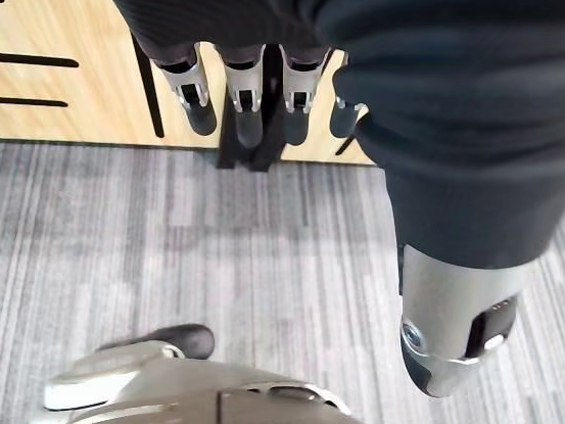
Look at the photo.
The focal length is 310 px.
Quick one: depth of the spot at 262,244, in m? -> 0.712 m
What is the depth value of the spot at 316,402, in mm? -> 167 mm
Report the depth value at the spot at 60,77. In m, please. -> 0.441 m
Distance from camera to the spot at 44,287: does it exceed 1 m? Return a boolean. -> false
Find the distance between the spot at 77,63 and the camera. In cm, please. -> 42.2 cm
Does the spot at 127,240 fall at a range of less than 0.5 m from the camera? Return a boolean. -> false
